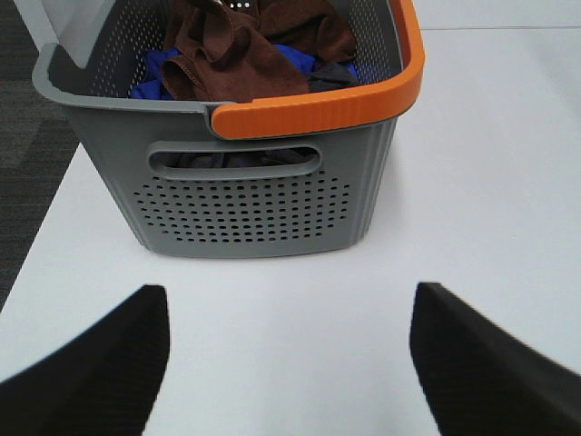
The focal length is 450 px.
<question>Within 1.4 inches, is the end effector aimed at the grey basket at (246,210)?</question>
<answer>no</answer>
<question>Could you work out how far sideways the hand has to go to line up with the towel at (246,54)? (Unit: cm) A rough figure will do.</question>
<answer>Roughly 4 centimeters left for the towel at (246,54).</answer>
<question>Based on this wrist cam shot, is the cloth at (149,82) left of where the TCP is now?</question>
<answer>yes</answer>
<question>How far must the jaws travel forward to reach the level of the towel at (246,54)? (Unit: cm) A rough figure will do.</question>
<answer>36 centimeters ahead.</answer>
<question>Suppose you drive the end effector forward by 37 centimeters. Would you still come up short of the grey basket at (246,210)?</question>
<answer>no</answer>
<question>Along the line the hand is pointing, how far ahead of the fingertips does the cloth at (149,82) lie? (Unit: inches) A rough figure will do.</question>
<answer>Approx. 15 inches.</answer>
